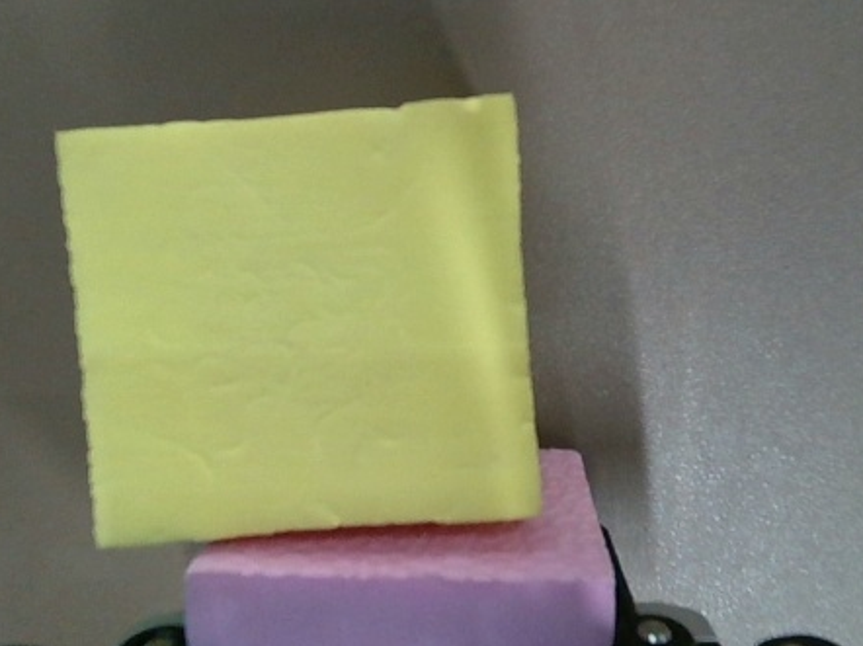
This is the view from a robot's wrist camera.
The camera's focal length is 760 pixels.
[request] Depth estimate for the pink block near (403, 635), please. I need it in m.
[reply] Depth: 0.106 meters.
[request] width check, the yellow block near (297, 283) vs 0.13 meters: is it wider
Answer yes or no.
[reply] no
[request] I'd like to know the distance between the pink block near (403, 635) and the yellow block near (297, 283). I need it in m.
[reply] Roughly 0.051 meters.
